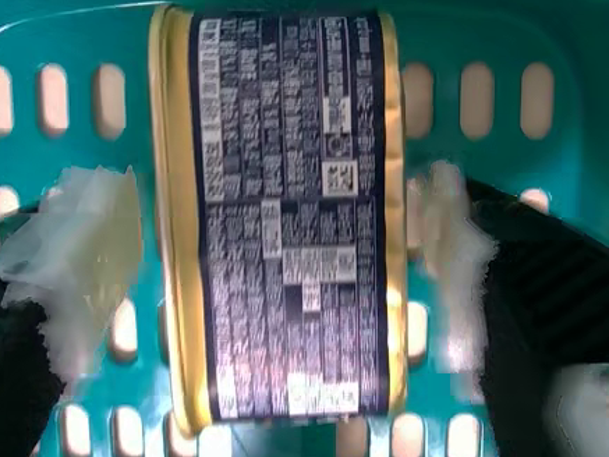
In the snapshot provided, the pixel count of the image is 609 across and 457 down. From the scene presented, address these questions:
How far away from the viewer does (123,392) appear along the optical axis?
18.1cm

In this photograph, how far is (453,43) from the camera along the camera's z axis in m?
0.15

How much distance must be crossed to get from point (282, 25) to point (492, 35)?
0.251 ft

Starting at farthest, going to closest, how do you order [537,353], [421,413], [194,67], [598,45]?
[421,413] → [598,45] → [194,67] → [537,353]

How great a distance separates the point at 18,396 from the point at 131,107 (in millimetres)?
98

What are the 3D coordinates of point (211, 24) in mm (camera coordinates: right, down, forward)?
(-19, -41, 106)

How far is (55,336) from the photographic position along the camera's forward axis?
3.83 inches

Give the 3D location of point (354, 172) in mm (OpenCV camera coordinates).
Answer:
(10, -11, 109)

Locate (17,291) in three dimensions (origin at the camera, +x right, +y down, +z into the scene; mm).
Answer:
(-47, 10, 91)

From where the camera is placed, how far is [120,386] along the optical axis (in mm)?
181

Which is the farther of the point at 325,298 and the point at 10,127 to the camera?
the point at 10,127

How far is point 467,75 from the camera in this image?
155mm

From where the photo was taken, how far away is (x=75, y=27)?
6.26 inches

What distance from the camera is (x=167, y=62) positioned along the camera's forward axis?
10.6cm

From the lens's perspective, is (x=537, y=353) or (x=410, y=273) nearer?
(x=537, y=353)

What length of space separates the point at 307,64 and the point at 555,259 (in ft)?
0.19

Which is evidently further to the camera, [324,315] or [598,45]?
[598,45]

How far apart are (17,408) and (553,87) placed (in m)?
0.15

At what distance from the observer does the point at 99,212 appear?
4.30 inches

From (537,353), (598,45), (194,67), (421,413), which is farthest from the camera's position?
(421,413)

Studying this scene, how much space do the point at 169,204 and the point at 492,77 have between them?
10.1cm

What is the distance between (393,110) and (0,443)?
0.09 m

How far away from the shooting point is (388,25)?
4.26 inches
